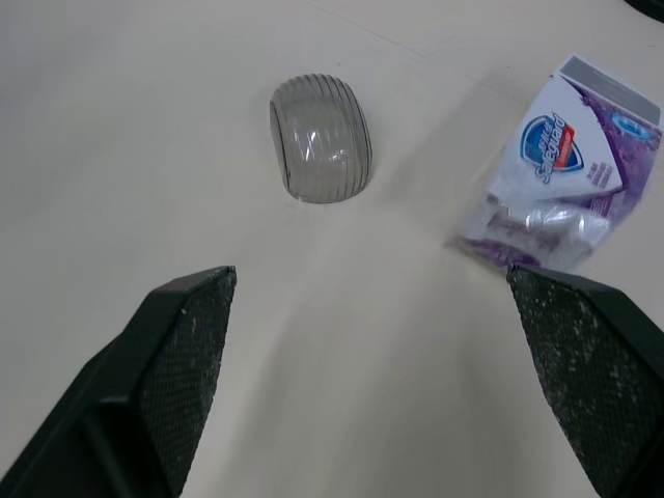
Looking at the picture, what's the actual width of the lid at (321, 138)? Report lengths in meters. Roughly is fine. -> It's about 0.05m across.
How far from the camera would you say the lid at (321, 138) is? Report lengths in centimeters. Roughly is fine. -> It's 19cm away.
